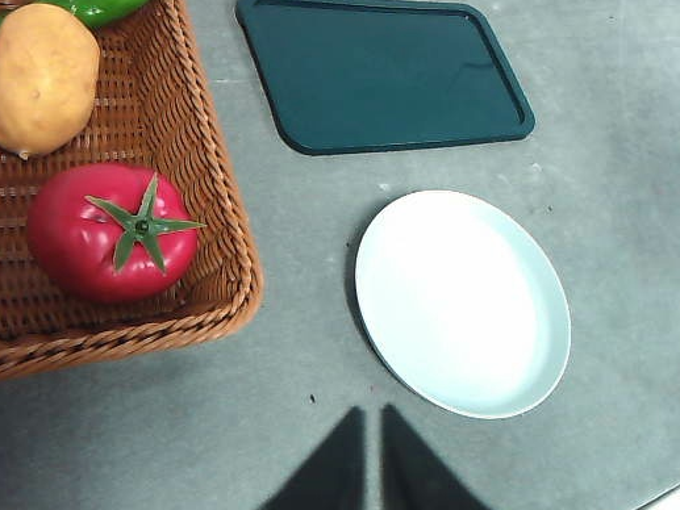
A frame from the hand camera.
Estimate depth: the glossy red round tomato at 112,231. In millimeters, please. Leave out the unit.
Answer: 312
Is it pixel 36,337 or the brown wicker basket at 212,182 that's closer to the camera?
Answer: pixel 36,337
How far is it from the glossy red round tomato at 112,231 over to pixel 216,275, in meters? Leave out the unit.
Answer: 0.068
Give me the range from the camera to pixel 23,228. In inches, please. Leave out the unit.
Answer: 14.6
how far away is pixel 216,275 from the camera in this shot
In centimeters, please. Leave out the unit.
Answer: 36.0
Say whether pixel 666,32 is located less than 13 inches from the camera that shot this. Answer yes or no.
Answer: no
